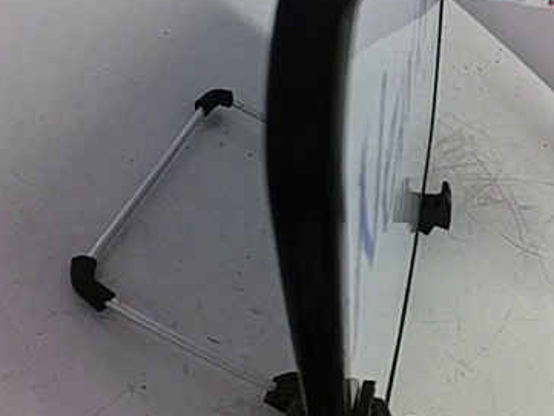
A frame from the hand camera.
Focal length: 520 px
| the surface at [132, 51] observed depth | 32 cm. |
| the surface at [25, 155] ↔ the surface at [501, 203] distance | 34 cm. |
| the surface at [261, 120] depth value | 33 cm. |
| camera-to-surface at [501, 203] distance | 40 cm. |
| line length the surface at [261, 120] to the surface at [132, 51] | 10 cm. |
